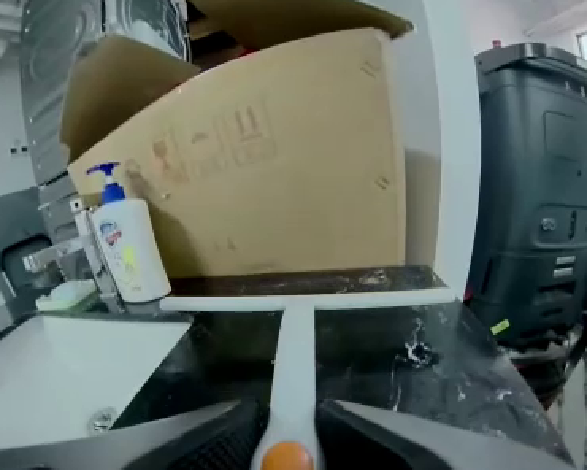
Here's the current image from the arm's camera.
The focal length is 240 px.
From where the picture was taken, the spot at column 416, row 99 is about 52.1 cm away.
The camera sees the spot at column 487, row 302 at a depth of 61.4 cm.
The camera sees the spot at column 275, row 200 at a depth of 30.3 cm.
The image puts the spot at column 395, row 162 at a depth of 27.2 cm.
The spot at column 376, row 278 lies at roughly 29.2 cm from the camera.
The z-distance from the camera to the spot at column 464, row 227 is 48.5 cm.
